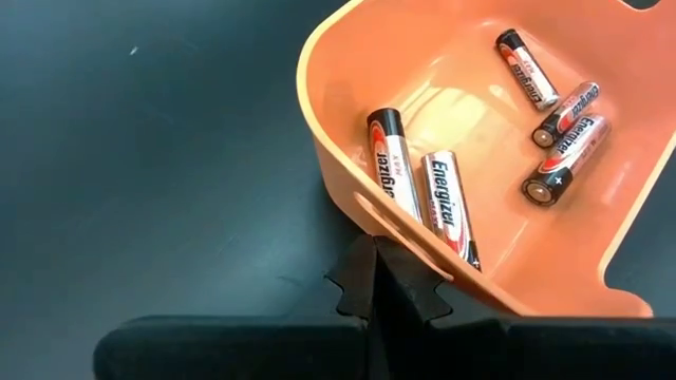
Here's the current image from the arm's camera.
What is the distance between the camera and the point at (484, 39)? I'd say 7.1 inches.
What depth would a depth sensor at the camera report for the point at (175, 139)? Looks like 6.1 inches.
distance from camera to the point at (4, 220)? 5.2 inches.
